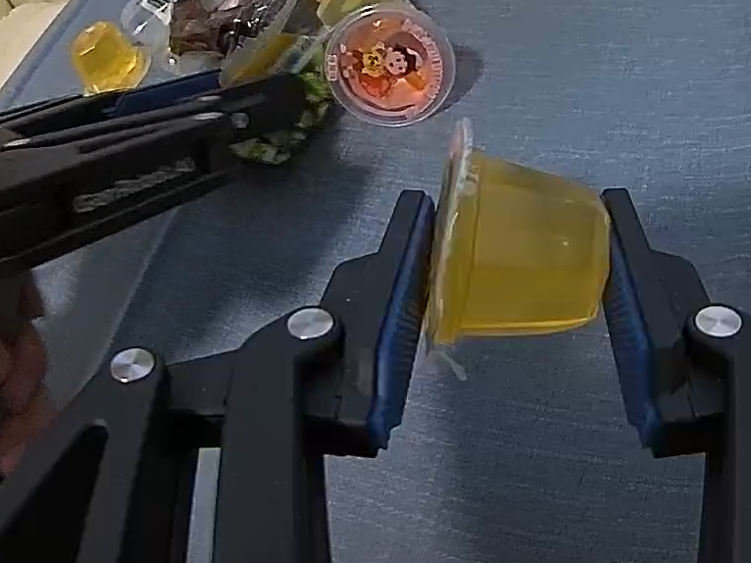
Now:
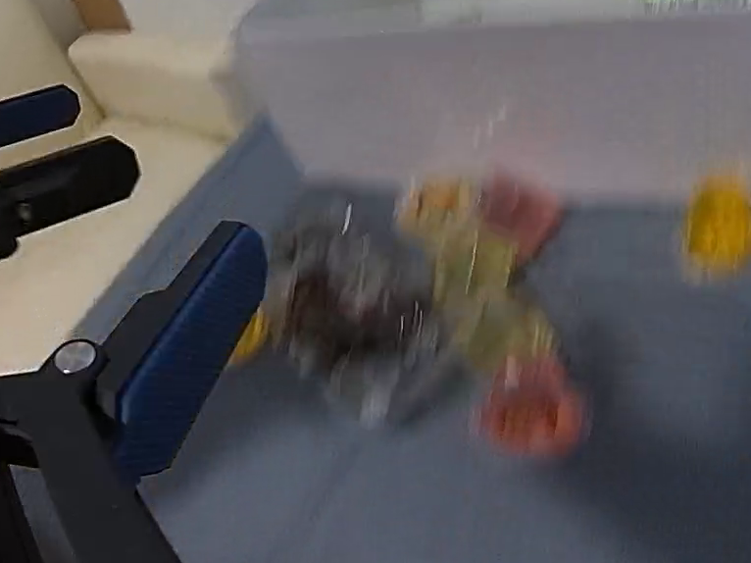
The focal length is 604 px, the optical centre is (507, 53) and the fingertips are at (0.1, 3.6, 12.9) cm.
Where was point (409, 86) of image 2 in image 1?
out of view
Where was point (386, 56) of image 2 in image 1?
out of view
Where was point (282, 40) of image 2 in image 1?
out of view
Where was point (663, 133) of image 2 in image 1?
out of view
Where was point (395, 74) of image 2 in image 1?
out of view
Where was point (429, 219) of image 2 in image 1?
out of view
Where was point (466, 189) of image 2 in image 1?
out of view
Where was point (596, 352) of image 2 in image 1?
[465, 21]
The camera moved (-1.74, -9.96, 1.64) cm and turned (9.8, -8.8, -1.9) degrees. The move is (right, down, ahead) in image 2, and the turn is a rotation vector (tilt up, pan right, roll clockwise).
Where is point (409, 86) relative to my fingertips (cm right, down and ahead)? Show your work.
Match in image 1: out of view, so can't triangulate
Depth ≈ 29.5 cm
Right of the camera = (x - centre x) × depth / focal length = (409 - 507) × 29.5 / 604 = -4.8 cm
Down from the camera = (y - centre y) × depth / focal length = (86 - 53) × 29.5 / 604 = 1.6 cm
From the fingertips = (right, down, depth) - fingertips = (-4.8, 1.6, 29.5) - (0.1, 3.6, 12.9) = (-4.9, -2.0, 16.6) cm
If I closed now, would that point be between the fingertips? no
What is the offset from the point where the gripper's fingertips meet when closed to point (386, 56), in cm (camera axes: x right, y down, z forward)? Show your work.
Match in image 1: out of view, so can't triangulate
Depth ≈ 28.6 cm
Right of the camera = (x - centre x) × depth / focal length = (386 - 507) × 28.6 / 604 = -5.7 cm
Down from the camera = (y - centre y) × depth / focal length = (56 - 53) × 28.6 / 604 = 0.1 cm
From the fingertips = (right, down, depth) - fingertips = (-5.7, 0.1, 28.6) - (0.1, 3.6, 12.9) = (-5.8, -3.5, 15.7) cm
If I closed now, would that point be between the fingertips? no
